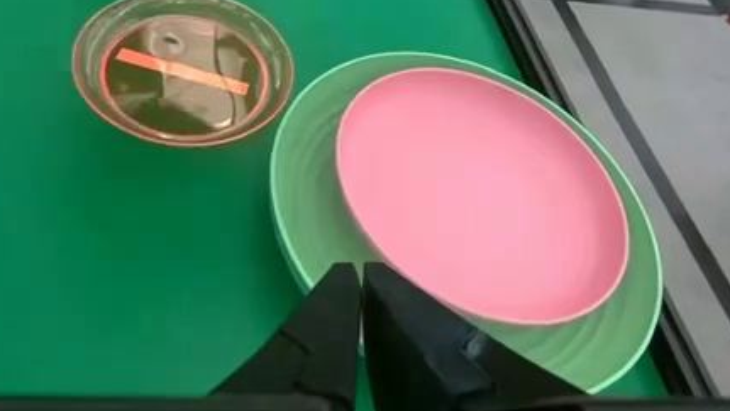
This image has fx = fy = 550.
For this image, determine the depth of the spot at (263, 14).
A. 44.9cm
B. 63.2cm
A. 44.9cm

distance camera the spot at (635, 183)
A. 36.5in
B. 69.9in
B. 69.9in

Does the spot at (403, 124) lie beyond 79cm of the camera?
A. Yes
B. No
B. No

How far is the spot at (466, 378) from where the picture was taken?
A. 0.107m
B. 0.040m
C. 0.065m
C. 0.065m

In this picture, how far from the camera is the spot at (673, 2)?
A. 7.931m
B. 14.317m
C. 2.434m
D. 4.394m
C. 2.434m

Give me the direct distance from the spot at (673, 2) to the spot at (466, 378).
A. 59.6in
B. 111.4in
B. 111.4in

